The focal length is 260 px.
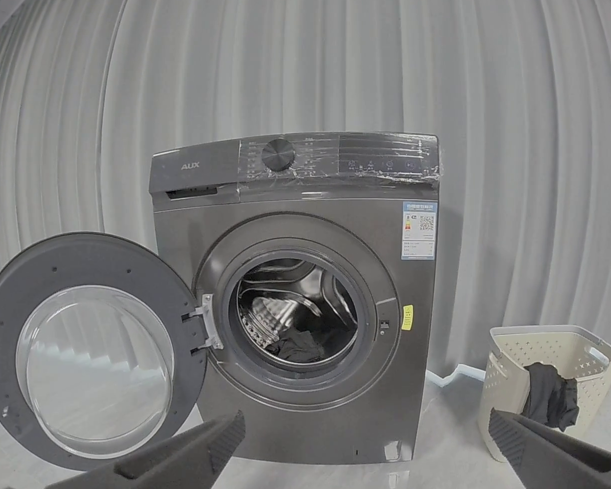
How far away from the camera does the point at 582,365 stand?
1.548 ft

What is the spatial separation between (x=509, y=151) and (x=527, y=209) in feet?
0.77

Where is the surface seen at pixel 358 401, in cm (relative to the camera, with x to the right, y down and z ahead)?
(11.4, 37.2, 53.7)

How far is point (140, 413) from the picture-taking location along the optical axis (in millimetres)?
402

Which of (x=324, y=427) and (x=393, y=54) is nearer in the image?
(x=324, y=427)

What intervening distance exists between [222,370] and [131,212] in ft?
2.68

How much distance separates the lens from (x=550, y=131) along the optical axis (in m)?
0.70

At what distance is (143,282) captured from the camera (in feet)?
1.51

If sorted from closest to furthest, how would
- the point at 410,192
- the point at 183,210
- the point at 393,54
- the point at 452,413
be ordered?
the point at 410,192 < the point at 183,210 < the point at 452,413 < the point at 393,54

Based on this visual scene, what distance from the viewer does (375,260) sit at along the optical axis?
0.49 metres

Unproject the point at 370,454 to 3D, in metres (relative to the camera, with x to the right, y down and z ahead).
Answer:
(0.156, 0.577, 0.556)

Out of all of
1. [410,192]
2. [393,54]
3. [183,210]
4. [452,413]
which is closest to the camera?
[410,192]

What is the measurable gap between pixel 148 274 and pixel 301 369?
0.42 m

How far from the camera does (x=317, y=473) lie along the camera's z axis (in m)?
0.57

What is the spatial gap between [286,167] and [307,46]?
2.502 ft

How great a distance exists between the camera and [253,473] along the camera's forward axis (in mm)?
590

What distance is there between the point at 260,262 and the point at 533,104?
112.1cm

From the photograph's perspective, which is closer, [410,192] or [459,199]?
[410,192]

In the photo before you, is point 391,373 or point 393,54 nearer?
point 391,373

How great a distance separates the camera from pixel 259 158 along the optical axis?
50.2 cm

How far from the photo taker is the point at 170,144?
968 mm

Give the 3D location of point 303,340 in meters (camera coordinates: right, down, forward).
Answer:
(-0.012, 0.267, 0.702)

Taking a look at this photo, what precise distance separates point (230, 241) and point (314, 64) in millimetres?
827
